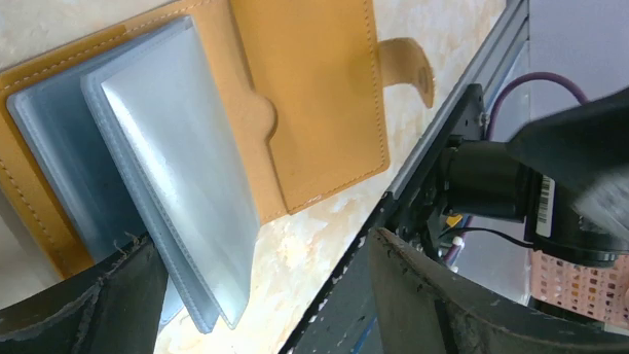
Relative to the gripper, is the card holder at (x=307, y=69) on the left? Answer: No
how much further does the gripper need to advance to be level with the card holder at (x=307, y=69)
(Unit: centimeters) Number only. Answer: 7.1
